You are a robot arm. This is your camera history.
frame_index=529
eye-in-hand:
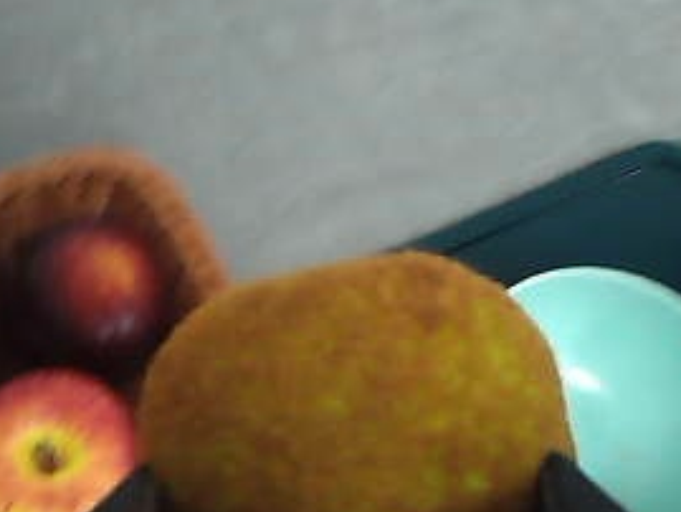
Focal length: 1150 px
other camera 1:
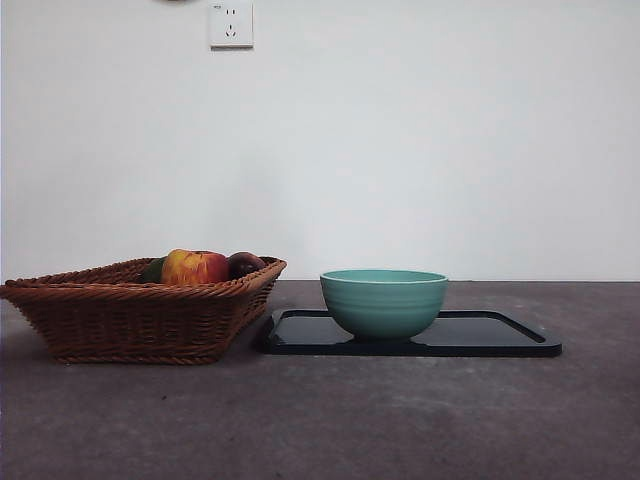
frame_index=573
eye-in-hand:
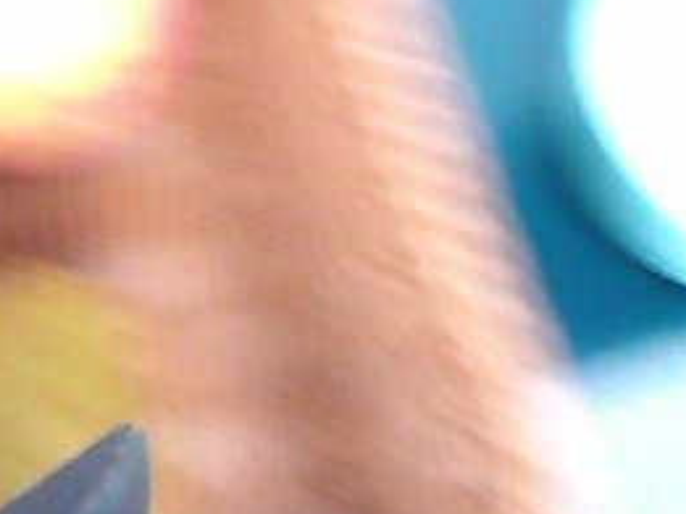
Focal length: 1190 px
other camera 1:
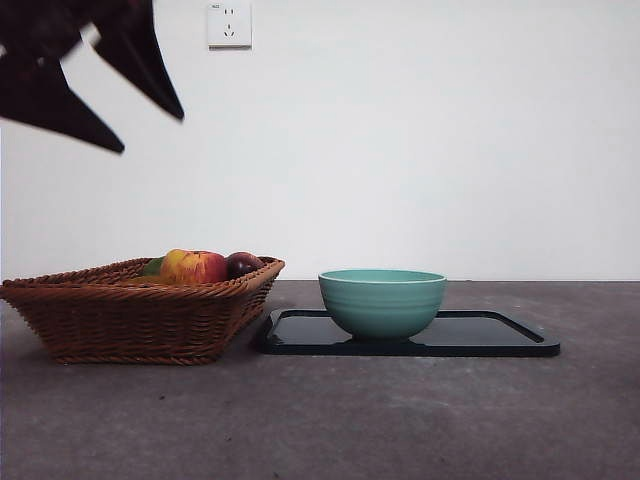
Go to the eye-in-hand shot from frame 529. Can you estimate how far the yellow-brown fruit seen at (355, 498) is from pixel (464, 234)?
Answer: 43.1 cm
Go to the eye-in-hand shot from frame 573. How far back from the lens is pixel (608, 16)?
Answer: 36.7 cm
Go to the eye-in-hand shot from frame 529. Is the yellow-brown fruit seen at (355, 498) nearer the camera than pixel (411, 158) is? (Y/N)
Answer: Y
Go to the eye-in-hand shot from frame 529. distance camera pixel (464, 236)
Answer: 53.5 cm
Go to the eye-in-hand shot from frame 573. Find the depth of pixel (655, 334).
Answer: 33.7 cm
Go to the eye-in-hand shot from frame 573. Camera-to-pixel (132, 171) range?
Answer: 31.0 cm
